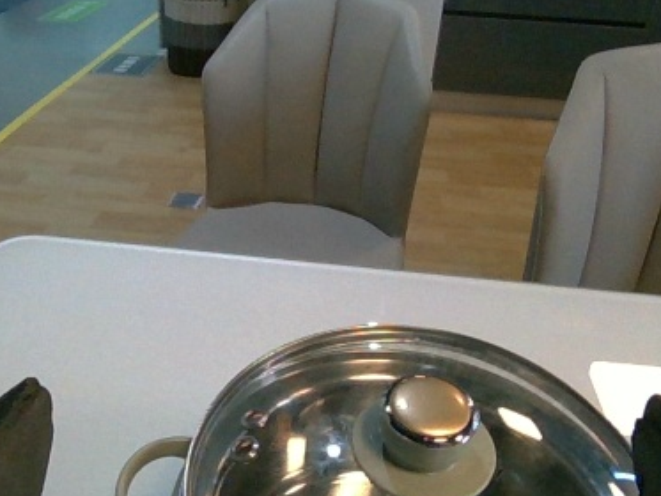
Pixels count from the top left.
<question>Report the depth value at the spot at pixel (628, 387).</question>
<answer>It's about 68.6 cm away.</answer>
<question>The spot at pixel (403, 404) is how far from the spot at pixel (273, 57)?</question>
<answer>Straight line: 127.9 cm.</answer>
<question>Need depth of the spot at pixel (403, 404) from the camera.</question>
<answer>32.6 cm from the camera.</answer>
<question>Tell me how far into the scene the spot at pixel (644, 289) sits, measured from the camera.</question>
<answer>Estimated at 127.6 cm.</answer>
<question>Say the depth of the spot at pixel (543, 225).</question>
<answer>The depth is 117.1 cm.</answer>
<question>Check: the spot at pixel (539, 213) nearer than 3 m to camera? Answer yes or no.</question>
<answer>Yes.</answer>
